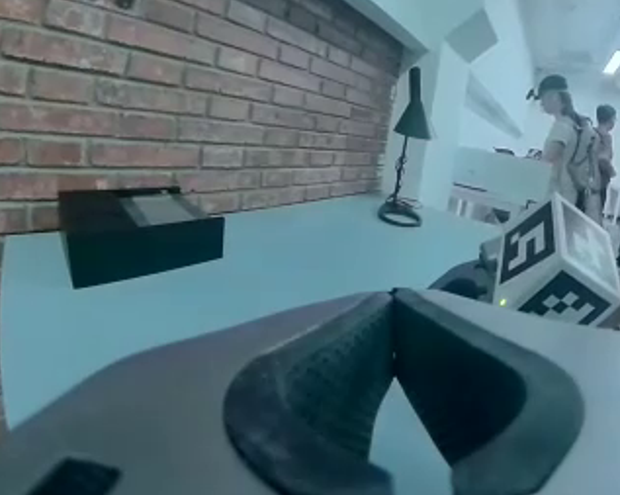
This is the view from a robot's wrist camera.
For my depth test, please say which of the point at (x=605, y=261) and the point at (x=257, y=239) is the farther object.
The point at (x=257, y=239).

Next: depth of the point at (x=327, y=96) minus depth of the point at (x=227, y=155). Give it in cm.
Roughly 14.9 cm.

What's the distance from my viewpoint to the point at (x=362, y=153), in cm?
Roughly 114.1 cm.

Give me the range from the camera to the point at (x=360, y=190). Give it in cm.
Roughly 122.1 cm.

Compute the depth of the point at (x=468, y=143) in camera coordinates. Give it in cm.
Roughly 217.8 cm.

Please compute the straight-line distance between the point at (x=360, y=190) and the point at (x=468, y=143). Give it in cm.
Roughly 161.0 cm.

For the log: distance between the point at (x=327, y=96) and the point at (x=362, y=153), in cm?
Roughly 32.5 cm.

